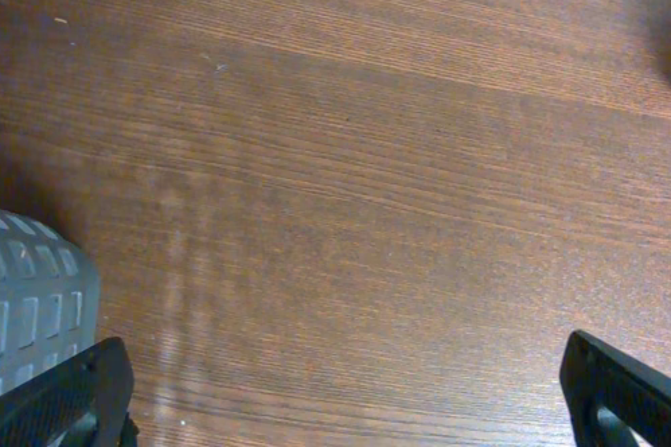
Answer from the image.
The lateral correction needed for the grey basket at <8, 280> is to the left.
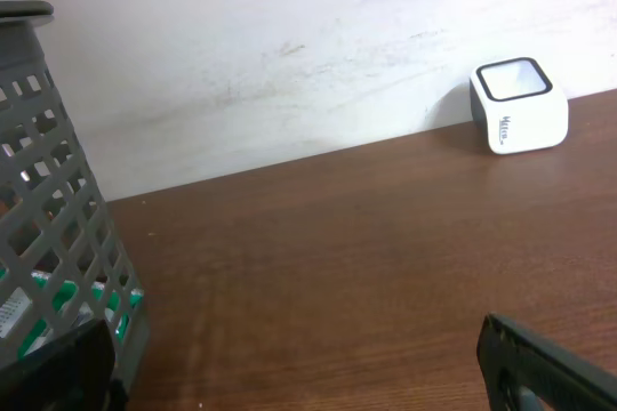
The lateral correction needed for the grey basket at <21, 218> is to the left.
